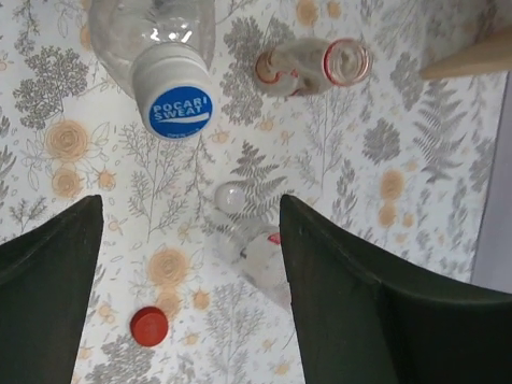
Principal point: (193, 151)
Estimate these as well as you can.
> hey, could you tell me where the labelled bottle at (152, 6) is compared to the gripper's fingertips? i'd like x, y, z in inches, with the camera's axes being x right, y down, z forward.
[-0.6, -3.1, 1.0]
